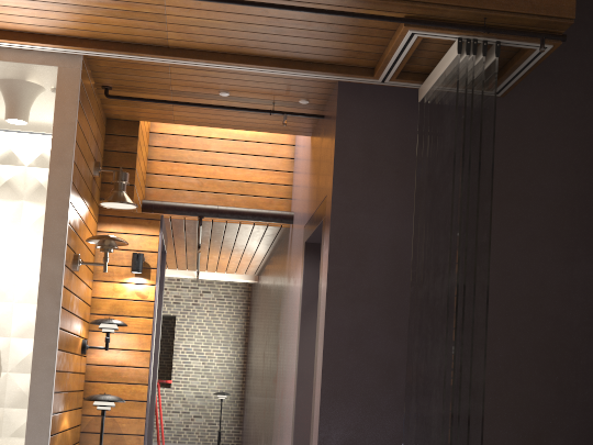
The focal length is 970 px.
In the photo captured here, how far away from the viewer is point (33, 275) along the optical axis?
7763 millimetres

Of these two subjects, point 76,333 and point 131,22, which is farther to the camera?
point 76,333

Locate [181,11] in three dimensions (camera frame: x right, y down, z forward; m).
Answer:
(-0.65, -1.20, 5.67)

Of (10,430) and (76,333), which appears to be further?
(10,430)

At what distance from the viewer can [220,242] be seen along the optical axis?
10762mm

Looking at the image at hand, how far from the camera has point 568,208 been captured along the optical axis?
6.71 metres

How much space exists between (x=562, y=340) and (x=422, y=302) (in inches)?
50.1

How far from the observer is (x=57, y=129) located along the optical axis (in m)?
6.28

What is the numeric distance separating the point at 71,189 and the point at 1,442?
200 centimetres

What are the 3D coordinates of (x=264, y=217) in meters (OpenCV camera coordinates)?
(-0.30, -0.05, 9.18)

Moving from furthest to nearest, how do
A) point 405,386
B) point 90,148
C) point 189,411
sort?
1. point 189,411
2. point 90,148
3. point 405,386

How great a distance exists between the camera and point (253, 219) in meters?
9.19

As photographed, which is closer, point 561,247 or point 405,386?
point 405,386

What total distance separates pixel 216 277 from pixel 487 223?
29.5 ft

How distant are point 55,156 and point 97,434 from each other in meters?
2.52

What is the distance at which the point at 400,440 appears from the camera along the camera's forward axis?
6.33m

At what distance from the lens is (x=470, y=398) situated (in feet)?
17.2

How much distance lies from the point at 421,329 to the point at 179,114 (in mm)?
2967

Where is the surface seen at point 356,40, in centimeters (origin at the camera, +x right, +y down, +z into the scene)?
(36, -109, 592)

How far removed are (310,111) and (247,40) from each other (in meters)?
1.50

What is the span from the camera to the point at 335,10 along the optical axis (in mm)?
5352

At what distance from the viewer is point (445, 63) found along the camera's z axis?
19.1ft

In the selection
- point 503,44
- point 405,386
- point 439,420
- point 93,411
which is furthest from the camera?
point 93,411
